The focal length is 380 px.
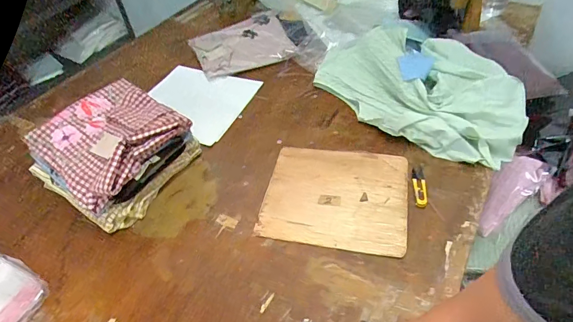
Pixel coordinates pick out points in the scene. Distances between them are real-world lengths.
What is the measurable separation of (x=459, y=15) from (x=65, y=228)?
3.793 feet

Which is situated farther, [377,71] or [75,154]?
[377,71]

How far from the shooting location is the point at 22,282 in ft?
2.20

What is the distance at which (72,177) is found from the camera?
0.72 metres

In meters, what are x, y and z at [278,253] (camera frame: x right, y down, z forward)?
(-0.014, 0.170, 0.690)

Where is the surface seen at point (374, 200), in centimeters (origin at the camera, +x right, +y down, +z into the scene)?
(17.6, 7.9, 75.3)

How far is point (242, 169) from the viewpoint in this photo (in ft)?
2.76

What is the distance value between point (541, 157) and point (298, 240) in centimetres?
84.3

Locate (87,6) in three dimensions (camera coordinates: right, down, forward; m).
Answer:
(-1.067, -0.827, 2.007)

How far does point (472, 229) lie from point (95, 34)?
2.17m

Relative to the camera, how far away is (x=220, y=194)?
2.626 feet

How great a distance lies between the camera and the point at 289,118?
0.93m

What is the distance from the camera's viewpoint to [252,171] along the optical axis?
32.80 inches

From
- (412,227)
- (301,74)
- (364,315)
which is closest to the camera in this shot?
(364,315)

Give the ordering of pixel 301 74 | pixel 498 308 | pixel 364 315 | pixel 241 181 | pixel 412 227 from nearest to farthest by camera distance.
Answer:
1. pixel 498 308
2. pixel 364 315
3. pixel 412 227
4. pixel 241 181
5. pixel 301 74

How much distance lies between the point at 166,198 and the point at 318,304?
15.40 inches

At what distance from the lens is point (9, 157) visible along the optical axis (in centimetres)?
88.4

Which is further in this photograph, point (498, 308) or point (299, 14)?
point (299, 14)

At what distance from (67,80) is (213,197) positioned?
1.94 metres

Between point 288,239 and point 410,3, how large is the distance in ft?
2.61

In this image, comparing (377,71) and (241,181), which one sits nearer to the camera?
(241,181)

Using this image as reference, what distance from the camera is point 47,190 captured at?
828 mm

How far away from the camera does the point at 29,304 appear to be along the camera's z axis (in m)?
0.65
